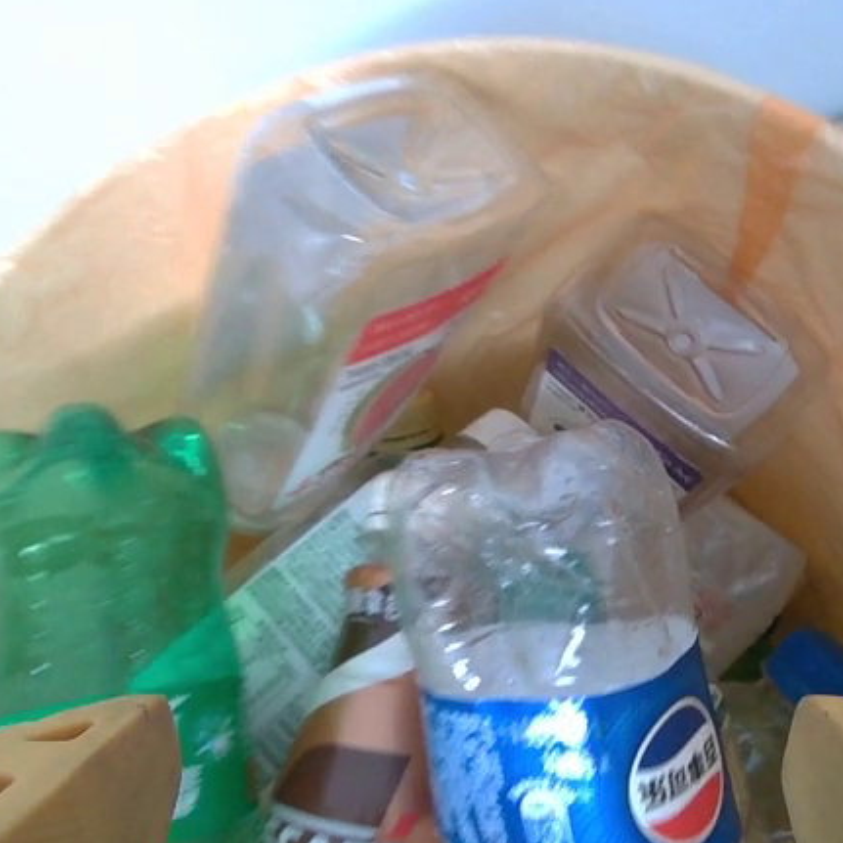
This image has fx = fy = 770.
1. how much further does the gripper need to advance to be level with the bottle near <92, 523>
0.080 meters
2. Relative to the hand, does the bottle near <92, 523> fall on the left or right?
left
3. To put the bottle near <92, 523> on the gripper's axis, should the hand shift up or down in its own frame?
down
